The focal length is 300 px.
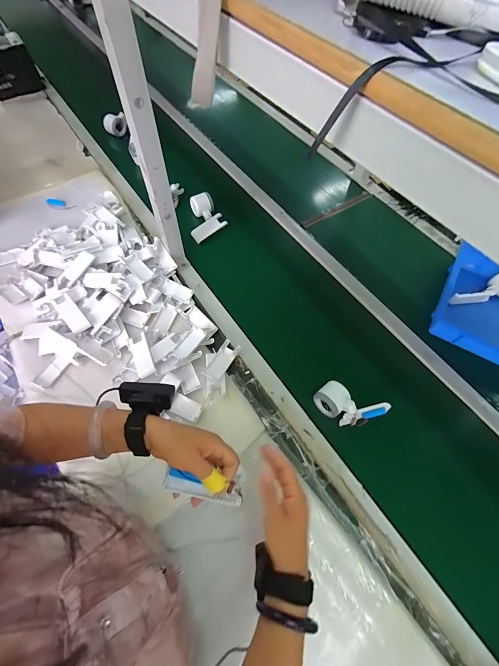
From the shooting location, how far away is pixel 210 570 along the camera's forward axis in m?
0.50

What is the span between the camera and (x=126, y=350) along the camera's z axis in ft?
2.19

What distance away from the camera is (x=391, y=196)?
3.244 ft

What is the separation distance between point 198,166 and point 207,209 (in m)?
0.30

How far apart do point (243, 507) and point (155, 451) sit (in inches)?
9.05

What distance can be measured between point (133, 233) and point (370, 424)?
2.579 ft

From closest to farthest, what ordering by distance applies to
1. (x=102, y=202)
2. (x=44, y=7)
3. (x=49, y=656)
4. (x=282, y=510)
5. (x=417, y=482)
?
(x=49, y=656) → (x=282, y=510) → (x=417, y=482) → (x=102, y=202) → (x=44, y=7)

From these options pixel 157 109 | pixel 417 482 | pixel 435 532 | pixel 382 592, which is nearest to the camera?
pixel 382 592

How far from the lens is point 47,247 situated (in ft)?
2.52

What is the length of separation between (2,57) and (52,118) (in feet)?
0.80

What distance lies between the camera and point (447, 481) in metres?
0.60

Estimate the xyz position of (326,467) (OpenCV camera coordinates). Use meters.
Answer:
(0.149, 0.258, 0.581)

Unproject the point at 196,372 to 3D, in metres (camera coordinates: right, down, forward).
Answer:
(-0.115, 0.084, 0.651)

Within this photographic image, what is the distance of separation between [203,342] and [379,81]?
0.55 metres

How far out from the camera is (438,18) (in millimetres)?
248

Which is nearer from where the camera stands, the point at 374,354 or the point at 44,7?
the point at 374,354

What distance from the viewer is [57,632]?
0.691 ft

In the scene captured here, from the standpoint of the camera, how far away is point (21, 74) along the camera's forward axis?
1.13 meters

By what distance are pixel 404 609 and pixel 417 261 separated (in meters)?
0.81

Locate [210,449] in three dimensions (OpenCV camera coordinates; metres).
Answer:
(-0.049, 0.146, 0.381)

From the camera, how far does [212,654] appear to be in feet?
1.50

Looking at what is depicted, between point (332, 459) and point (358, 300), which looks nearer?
point (332, 459)

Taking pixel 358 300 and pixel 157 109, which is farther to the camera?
pixel 157 109
